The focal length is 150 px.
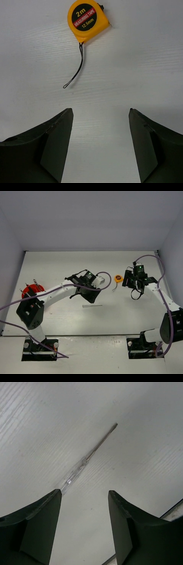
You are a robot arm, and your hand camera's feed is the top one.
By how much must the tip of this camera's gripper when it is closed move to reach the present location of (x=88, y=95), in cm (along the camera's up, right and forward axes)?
(1.4, -1.3, 11.7)

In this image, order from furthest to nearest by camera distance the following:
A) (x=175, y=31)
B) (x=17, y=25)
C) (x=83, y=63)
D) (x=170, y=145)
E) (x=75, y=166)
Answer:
1. (x=75, y=166)
2. (x=17, y=25)
3. (x=83, y=63)
4. (x=175, y=31)
5. (x=170, y=145)

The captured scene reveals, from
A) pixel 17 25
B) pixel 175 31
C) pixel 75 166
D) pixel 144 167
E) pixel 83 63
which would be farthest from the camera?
pixel 75 166

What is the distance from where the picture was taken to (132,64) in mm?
237

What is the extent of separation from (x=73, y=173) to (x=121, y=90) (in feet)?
0.641

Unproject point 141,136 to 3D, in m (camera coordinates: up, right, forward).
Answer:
(-0.030, 0.034, 0.099)

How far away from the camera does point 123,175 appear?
27.5 centimetres

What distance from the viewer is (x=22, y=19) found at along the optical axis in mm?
274

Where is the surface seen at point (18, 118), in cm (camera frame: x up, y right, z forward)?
(-5.6, -14.8, 31.4)

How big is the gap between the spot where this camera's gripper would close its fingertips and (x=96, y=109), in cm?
11.8

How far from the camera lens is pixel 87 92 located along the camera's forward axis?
26.5 centimetres

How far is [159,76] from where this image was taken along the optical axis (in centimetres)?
22.9

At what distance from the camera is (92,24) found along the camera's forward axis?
8.81 inches

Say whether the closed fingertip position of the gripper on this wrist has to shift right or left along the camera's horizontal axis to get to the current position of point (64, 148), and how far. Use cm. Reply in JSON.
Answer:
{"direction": "left", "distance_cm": 3.0}

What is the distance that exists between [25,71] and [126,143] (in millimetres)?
228

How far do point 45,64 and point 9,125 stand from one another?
157 millimetres

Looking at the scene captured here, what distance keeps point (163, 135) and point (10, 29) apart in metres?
0.311

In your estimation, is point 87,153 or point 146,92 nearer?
point 146,92

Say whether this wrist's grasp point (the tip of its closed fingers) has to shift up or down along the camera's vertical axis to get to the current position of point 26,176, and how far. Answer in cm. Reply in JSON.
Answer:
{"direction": "down", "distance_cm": 1.8}

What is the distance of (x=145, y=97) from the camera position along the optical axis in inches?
9.47

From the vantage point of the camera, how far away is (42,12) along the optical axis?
0.261 meters

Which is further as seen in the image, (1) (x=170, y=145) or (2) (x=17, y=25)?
(2) (x=17, y=25)

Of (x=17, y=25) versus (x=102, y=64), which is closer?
(x=102, y=64)

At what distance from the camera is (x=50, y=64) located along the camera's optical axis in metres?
0.275

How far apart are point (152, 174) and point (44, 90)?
0.804ft

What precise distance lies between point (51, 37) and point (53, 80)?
0.077 metres

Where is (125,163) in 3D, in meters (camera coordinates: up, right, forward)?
(-0.131, 0.063, 0.269)
